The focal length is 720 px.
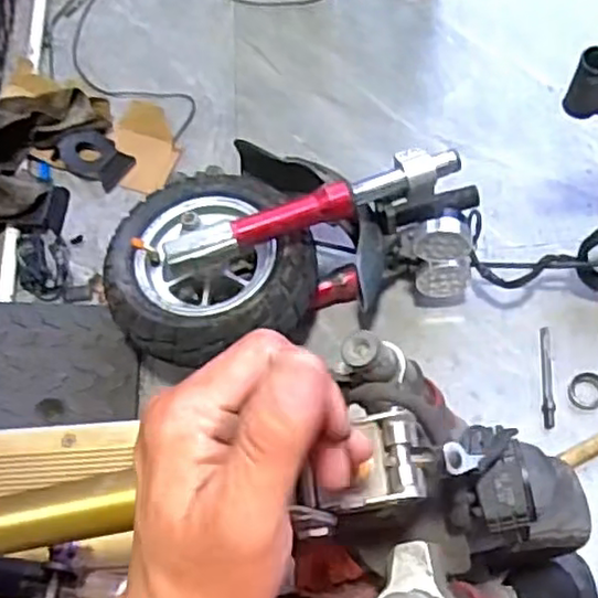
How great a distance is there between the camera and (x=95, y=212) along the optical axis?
1076 millimetres

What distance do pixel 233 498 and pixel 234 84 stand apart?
100.1cm

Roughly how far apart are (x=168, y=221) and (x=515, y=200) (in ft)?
1.56

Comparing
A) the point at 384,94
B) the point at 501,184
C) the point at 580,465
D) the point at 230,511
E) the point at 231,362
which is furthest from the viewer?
the point at 384,94

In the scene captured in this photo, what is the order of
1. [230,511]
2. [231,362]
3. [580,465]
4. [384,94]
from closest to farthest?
1. [230,511]
2. [231,362]
3. [580,465]
4. [384,94]

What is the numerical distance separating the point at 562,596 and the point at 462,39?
33.33 inches

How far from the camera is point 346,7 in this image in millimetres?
1208

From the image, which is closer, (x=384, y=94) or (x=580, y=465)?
(x=580, y=465)

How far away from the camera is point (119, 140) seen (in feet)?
3.65

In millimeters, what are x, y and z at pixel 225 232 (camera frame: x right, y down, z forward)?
(-78, -71, 785)

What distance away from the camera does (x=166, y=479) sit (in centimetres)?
25.8

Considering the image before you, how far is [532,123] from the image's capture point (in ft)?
3.45

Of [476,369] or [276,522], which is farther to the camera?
[476,369]

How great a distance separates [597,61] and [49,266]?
0.74 metres

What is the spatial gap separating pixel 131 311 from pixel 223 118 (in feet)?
1.43

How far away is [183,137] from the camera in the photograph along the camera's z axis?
1115mm

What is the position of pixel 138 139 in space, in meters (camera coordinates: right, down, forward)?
(-0.238, -0.236, 1.111)

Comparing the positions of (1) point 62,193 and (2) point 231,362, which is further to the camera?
(1) point 62,193

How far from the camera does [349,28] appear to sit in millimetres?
1186

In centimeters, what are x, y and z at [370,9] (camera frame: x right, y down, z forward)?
(11.9, -47.2, 120.2)

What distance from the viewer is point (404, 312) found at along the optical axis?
0.94m

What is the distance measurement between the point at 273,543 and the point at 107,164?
36.52 inches

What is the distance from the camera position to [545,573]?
0.71 meters
